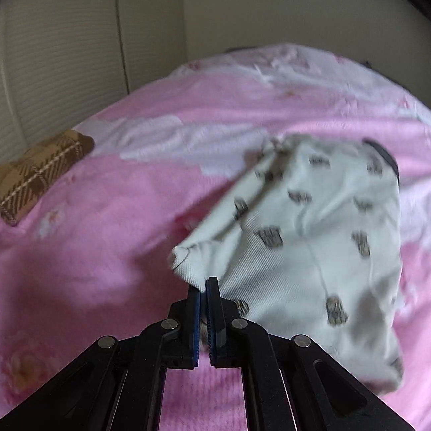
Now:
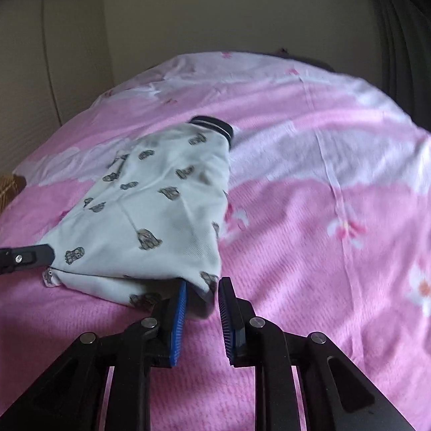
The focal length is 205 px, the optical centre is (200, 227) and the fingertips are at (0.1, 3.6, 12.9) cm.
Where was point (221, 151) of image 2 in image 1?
[395, 195]
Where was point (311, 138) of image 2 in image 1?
out of view
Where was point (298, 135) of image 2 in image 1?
out of view
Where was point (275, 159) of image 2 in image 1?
[423, 220]
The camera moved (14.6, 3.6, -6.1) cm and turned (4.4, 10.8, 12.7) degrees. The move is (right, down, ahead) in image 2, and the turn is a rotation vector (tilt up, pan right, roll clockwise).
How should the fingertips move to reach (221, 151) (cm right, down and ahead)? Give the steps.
Match in image 1: (395, 195)
Lens distortion: too large to triangulate
Estimated depth ≈ 23.9 cm
Right of the camera ≈ 2.5 cm
Down from the camera ≈ -9.3 cm
Offset = (right, down, depth) − fingertips = (2.5, -9.3, 23.9) − (0.1, 3.6, 12.9) = (2.4, -12.9, 11.0) cm
Between the fingers? no
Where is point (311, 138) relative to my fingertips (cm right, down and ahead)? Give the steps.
Match in image 1: out of view, so can't triangulate
Estimated depth ≈ 25.2 cm
Right of the camera ≈ 16.5 cm
Down from the camera ≈ -13.3 cm
Offset = (right, down, depth) − fingertips = (16.5, -13.3, 25.2) − (0.1, 3.6, 12.9) = (16.4, -16.9, 12.3) cm
Between the fingers? no
